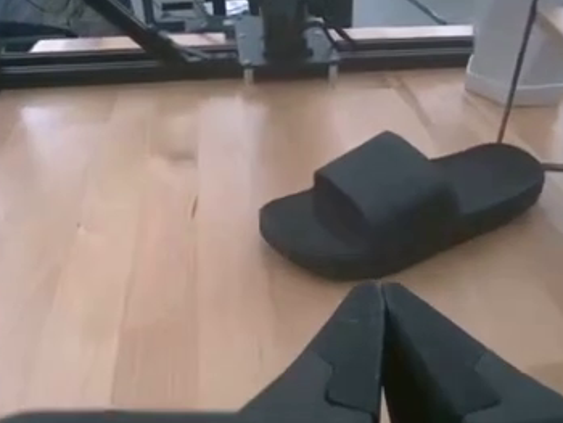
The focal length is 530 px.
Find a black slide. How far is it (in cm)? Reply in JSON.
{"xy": [394, 206], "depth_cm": 35.8}
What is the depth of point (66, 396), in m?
0.28
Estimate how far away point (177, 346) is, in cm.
31.6
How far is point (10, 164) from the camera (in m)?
0.48
